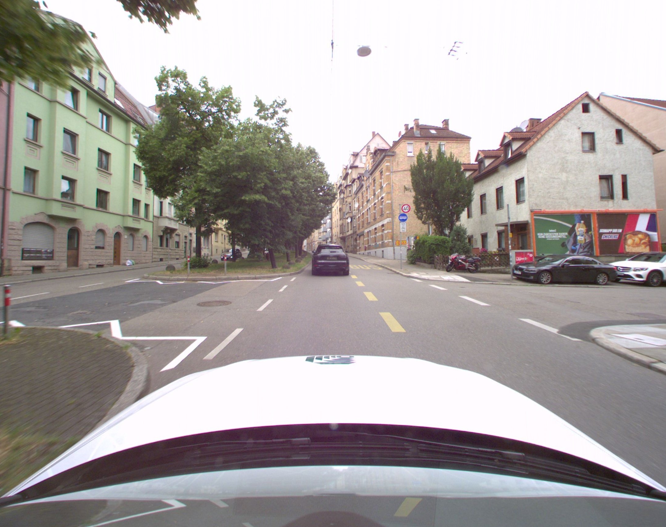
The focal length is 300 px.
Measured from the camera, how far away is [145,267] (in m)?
25.5

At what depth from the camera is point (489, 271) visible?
18.2m

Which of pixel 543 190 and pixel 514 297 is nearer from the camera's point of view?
pixel 514 297

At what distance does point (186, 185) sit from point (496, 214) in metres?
21.0

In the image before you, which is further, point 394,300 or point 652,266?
point 652,266

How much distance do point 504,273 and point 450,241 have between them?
11.6ft

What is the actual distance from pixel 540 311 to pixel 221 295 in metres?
8.62

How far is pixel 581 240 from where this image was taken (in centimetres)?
1841

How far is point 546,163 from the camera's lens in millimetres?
18326

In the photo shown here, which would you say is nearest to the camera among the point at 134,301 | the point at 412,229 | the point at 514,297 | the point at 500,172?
the point at 134,301

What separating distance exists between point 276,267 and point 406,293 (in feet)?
35.5

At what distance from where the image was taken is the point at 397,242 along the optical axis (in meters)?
33.3

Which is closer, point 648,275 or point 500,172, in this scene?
point 648,275

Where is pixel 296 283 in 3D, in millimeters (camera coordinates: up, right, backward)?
(-781, -1543, -12195)

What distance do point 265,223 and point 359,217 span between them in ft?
119

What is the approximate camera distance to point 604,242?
18.4 m

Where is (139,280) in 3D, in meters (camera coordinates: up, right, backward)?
(-0.75, -9.15, -13.83)

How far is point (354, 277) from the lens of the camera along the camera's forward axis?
14235 mm

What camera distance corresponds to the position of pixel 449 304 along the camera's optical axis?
26.0ft

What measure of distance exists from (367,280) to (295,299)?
17.6 ft

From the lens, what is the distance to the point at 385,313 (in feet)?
22.0

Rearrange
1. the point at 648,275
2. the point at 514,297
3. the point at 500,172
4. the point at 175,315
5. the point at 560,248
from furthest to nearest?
1. the point at 500,172
2. the point at 560,248
3. the point at 648,275
4. the point at 514,297
5. the point at 175,315

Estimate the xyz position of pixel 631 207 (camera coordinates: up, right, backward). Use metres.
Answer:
(3.41, 18.24, -18.53)
